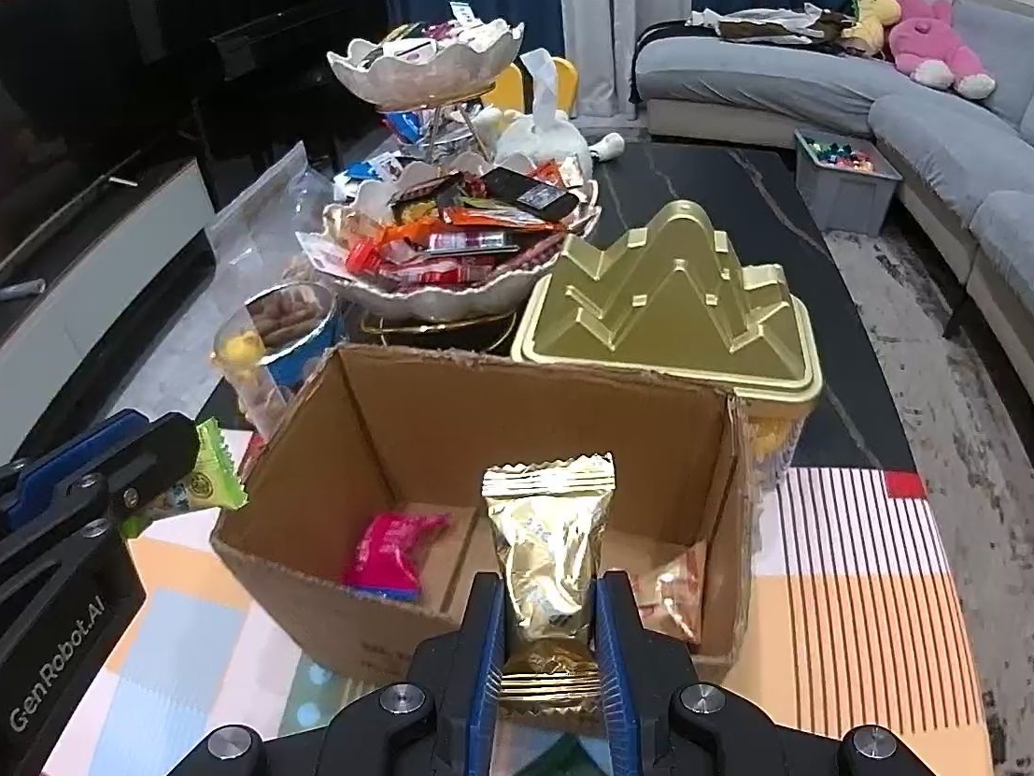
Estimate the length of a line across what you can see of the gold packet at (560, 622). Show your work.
Physical size ≈ 5.5 cm
Edge pixels: (546, 463), (568, 710)
Apparent size = sqrt((568 - 546)^2 + (710 - 463)^2) = 248 px
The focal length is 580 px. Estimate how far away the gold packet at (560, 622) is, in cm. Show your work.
Distance from the camera = focal length * physical size / apparent size = 580 * 5.5 / 248 = 12.9 cm
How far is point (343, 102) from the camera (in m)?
1.736
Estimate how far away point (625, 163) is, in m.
0.845
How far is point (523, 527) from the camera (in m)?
0.122
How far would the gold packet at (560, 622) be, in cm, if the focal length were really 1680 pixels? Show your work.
Distance from the camera = focal length * physical size / apparent size = 1680 * 5.5 / 248 = 37.3 cm
